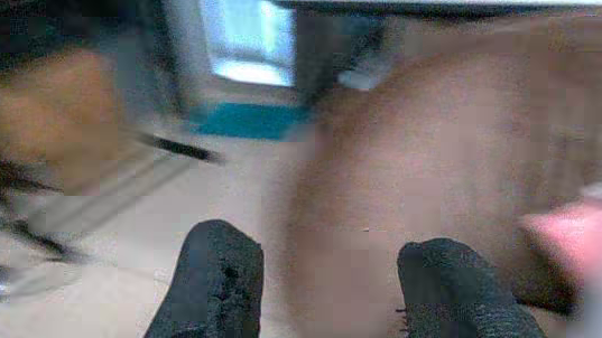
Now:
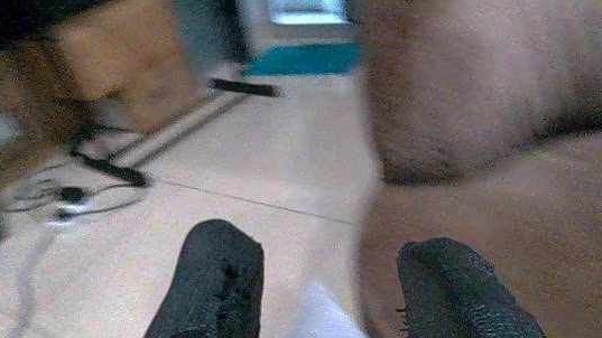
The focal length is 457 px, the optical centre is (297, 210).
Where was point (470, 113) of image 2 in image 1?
[380, 307]
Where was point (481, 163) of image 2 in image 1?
out of view
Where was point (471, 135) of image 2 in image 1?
[382, 324]
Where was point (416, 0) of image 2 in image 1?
[331, 211]
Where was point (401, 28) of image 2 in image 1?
[316, 237]
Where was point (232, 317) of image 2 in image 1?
on the gripper
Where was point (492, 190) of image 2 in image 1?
out of view
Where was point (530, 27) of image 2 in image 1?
[437, 224]
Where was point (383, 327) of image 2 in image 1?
out of view
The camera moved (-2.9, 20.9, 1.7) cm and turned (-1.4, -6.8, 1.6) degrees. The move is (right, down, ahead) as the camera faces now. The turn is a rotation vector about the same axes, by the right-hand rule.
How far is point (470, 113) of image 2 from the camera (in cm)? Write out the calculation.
In image 1: (380, 307)
Lens distortion: small
Corrected for the turn = (380, 307) rotated by (1.4, 6.8, -1.6) degrees = (440, 295)
Parallax in y = 295 - 113 = 182 px
Pixels from centre = 295 - 210 = 85 px
Depth = (focal length * move down - pixels from centre * move ahead) / parallax = (457 * 20.9 - 85 * 1.7) / 182 = (9551.3 - 144.5) / 182 = 9406.8 / 182 = 51.7 cm
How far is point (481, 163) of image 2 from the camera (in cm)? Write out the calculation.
In image 1: out of view, so can't triangulate
Depth by eye ≈ 55.3 cm
